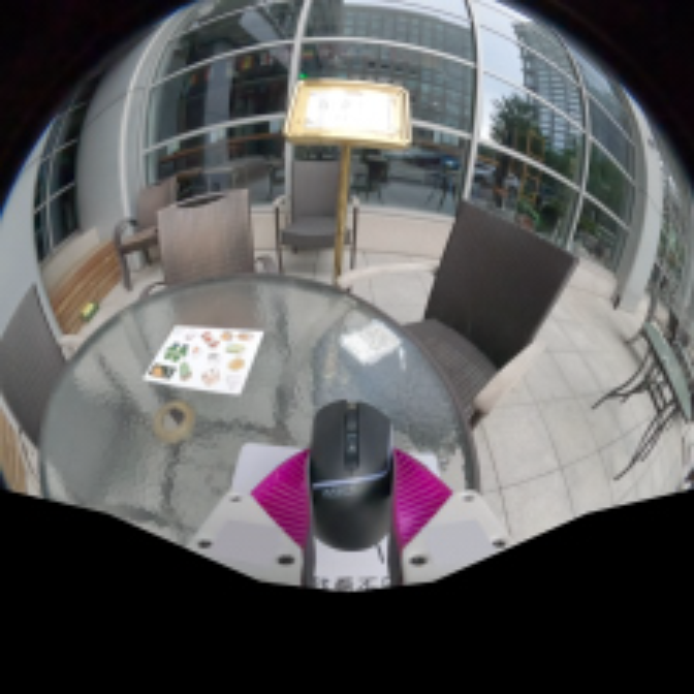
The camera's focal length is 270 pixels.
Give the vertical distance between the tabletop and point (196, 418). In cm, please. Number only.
0.0
